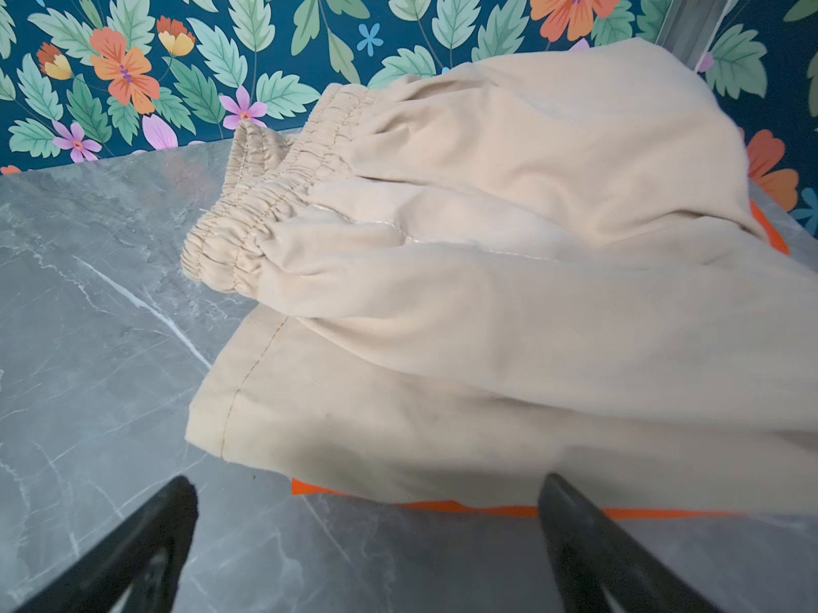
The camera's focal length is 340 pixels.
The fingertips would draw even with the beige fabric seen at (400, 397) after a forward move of 1.6 inches.
